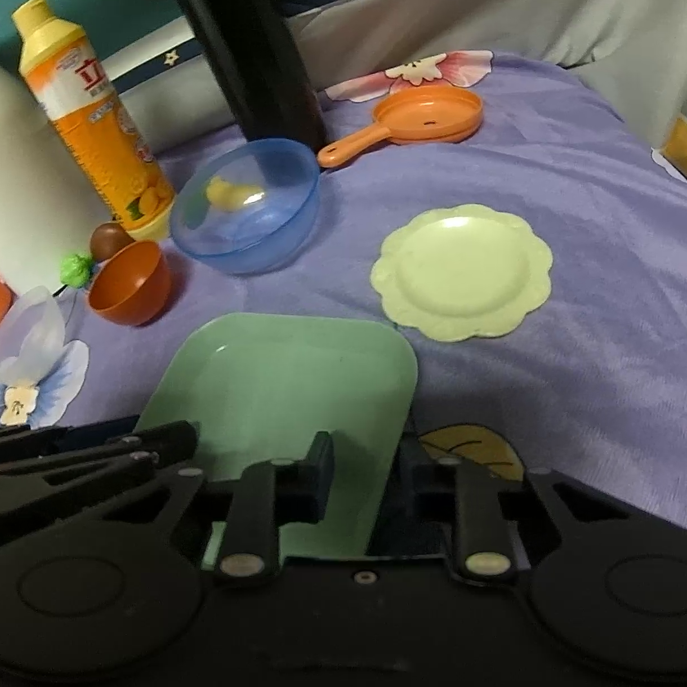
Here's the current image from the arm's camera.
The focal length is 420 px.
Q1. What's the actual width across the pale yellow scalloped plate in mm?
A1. Approx. 100 mm.

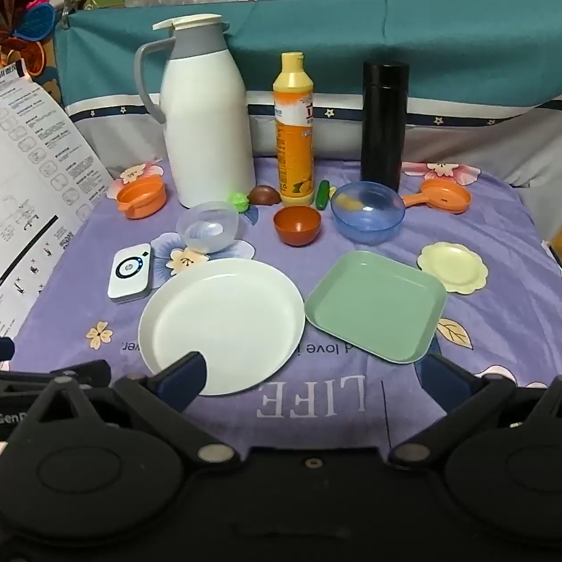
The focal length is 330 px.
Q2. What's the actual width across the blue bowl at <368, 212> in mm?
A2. Approx. 101 mm.

